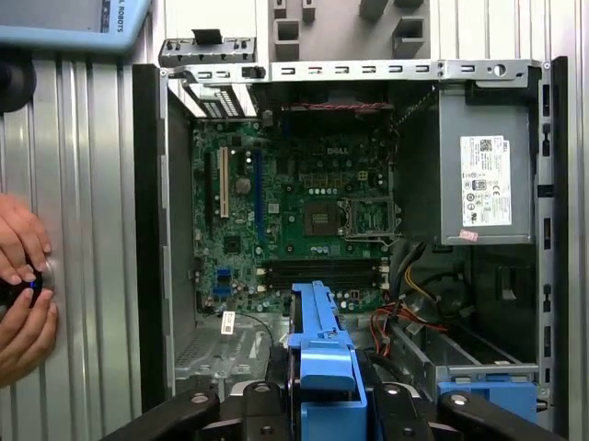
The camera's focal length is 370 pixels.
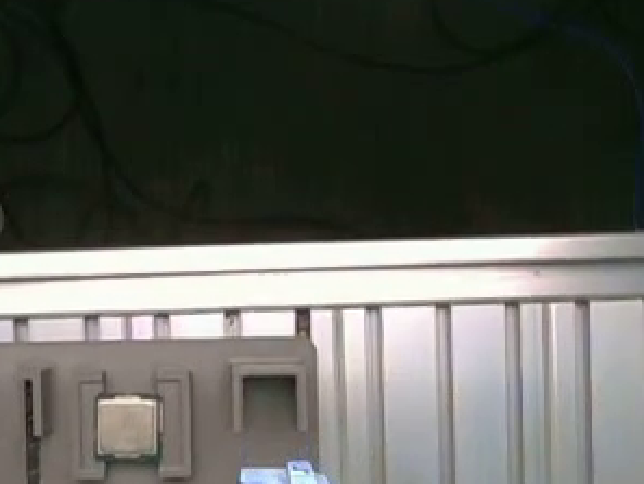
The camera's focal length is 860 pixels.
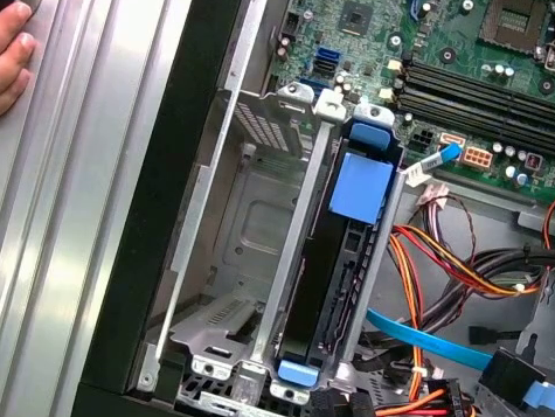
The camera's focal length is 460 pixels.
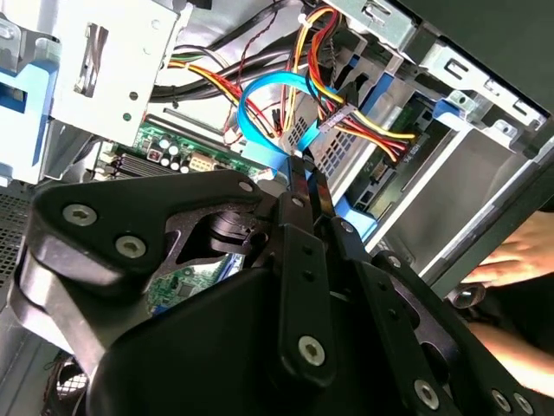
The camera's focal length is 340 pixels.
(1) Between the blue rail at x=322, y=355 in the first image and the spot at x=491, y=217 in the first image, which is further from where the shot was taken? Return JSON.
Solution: {"estimate": "spot at x=491, y=217 in the first image"}
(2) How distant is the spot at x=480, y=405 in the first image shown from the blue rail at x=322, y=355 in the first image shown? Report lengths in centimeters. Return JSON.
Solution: {"estimate_cm": 4.8}
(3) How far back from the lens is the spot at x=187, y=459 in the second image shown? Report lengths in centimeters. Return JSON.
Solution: {"estimate_cm": 45.6}
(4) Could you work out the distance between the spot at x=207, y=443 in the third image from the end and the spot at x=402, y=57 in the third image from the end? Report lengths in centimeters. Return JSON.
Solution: {"estimate_cm": 100.5}
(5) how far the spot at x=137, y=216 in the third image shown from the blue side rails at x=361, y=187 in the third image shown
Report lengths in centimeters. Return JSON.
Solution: {"estimate_cm": 9.2}
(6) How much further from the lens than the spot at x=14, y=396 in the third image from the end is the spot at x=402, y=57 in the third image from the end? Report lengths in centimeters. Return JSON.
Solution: {"estimate_cm": 91.8}
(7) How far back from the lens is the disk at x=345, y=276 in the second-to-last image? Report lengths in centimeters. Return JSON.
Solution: {"estimate_cm": 19.8}
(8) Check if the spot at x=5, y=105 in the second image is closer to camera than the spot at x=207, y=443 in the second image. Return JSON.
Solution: {"estimate": false}
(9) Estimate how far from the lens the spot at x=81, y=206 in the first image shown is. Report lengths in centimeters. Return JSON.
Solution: {"estimate_cm": 47.1}
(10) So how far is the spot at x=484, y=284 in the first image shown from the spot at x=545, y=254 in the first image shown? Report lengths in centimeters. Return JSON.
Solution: {"estimate_cm": 13.7}
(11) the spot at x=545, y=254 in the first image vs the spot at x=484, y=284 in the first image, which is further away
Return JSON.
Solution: {"estimate": "spot at x=484, y=284 in the first image"}
